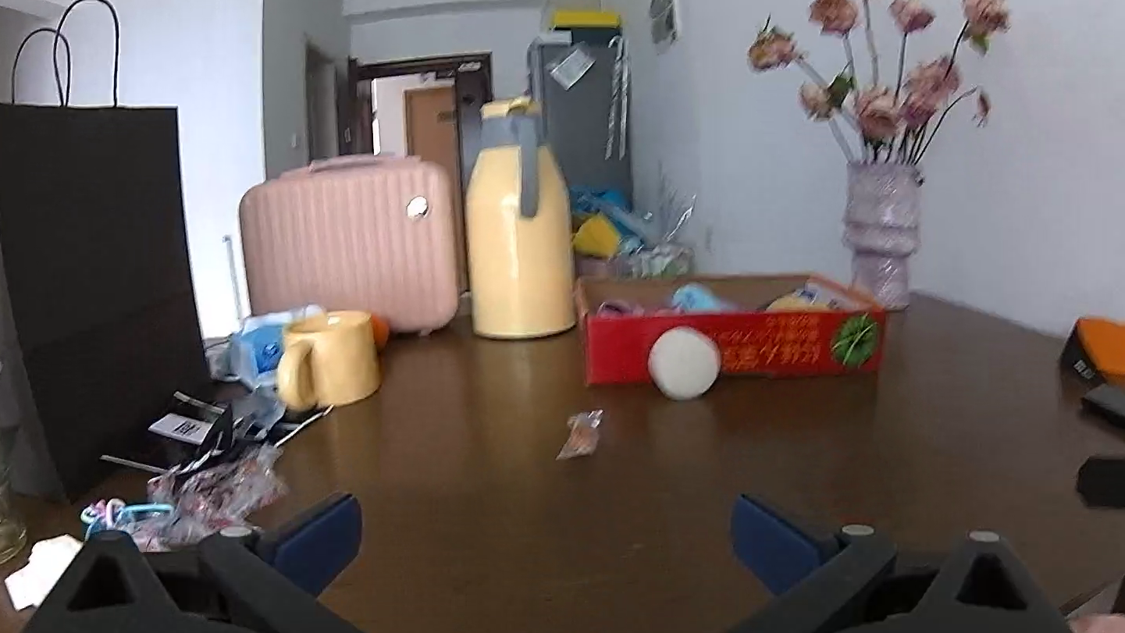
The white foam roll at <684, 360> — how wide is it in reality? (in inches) 2.6in.
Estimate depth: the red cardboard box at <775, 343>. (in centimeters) 55.7cm.
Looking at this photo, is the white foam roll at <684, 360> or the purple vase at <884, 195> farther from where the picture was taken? The purple vase.
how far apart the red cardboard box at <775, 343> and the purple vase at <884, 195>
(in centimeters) 45.2cm.
